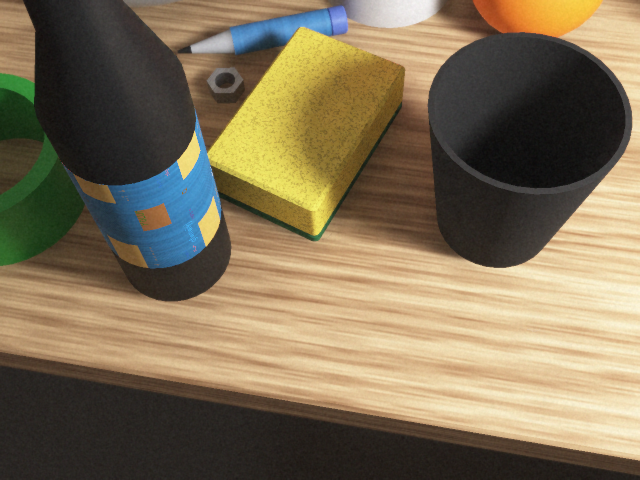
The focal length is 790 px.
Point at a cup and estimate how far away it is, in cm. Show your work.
Position in the image: (520, 139)
Opposite edges: (437, 220), (584, 50)
Span in pixels = √((584 − 437)² + (220 − 50)²) = 225 px
Real span ≈ 11.0 cm
Distance = focal length × real span / span in pixels = 790 × 11.0 / 225 = 38.6 cm
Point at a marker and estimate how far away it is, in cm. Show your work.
Position in the image: (271, 32)
Opposite edges: (259, 21), (264, 48)
Span in pixels = √((264 − 259)² + (48 − 21)²) = 27 px
Real span ≈ 1.7 cm
Distance = focal length × real span / span in pixels = 790 × 1.7 / 27 = 49.7 cm
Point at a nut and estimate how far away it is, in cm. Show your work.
Position in the image: (224, 78)
Opposite edges: (208, 86), (244, 86)
Span in pixels = 244 − 208 = 36 px
Real span ≈ 2.2 cm
Distance = focal length × real span / span in pixels = 790 × 2.2 / 36 = 48.3 cm
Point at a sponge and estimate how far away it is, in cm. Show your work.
Position in the image: (306, 132)
Opposite edges: (252, 212), (355, 47)
Span in pixels = √((355 − 252)² + (212 − 47)²) = 195 px
Real span ≈ 11.2 cm
Distance = focal length × real span / span in pixels = 790 × 11.2 / 195 = 45.4 cm
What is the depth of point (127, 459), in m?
1.293
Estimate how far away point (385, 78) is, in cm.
44.2
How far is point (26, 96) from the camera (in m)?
0.428
